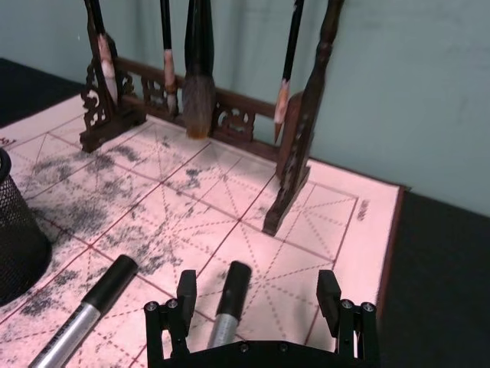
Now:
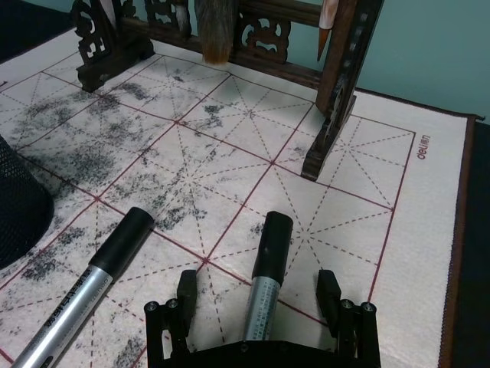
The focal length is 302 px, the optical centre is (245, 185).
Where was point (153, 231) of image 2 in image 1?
[136, 275]
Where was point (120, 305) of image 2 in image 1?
[104, 338]
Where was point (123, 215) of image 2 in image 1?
[112, 261]
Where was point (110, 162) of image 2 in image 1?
[103, 215]
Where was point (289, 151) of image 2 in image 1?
[254, 210]
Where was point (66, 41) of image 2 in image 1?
[69, 106]
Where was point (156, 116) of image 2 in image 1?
[145, 176]
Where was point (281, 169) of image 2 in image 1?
[246, 226]
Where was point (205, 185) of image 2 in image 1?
[182, 238]
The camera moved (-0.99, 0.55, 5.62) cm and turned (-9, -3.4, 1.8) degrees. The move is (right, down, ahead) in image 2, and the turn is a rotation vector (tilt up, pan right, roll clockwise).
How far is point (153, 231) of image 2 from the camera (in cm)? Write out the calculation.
In image 1: (136, 275)
Lens distortion: small
Without the rotation = (136, 275) rotated by (9, 3.4, -1.8) degrees = (161, 227)
Shift in x = 161 − 153 = 8 px, too small to triangulate
Estimated depth ≈ 21.3 cm
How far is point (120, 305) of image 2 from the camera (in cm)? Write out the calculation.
In image 1: (104, 338)
Lens distortion: small
Without the rotation = (104, 338) rotated by (9, 3.4, -1.8) degrees = (137, 283)
Shift in y = 283 − 305 = -22 px
Pixels from centre = 283 − 185 = 98 px
Depth = (focal length × move down − pixels from centre × move ahead) ÷ shift = (302 × 0.55 − 98 × 5.62) ÷ (-22) = (166.1 − 550.76) ÷ (-22) = -384.66 ÷ (-22) = 17.5 cm
